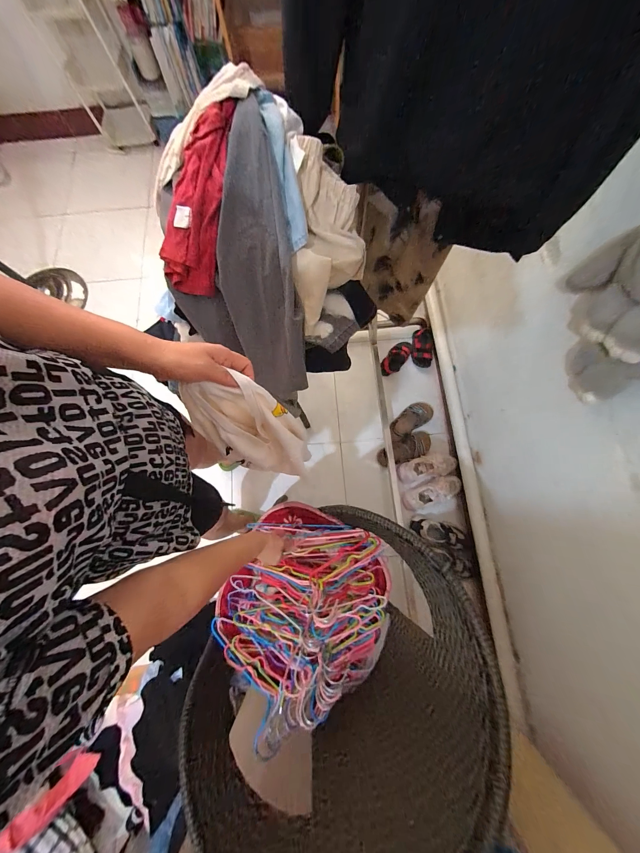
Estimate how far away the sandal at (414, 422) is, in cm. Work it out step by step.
Edge pixels: (390, 433), (432, 407)
True span parallel to the image plane ≈ 22.1 cm
Apparent span = √((432 − 390)² + (433 − 407)²) = 49 px
Focal length ≈ 280 px
Depth = focal length × true span ÷ apparent span = 280 × 22.1 ÷ 49 = 126.3 cm
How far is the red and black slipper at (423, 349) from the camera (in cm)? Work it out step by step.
Edge pixels: (423, 327), (422, 368)
True span parallel to the image plane ≈ 19.8 cm
Apparent span = √((423 − 422)² + (368 − 327)²) = 41 px
Depth = focal length × true span ÷ apparent span = 280 × 19.8 ÷ 41 = 135.2 cm
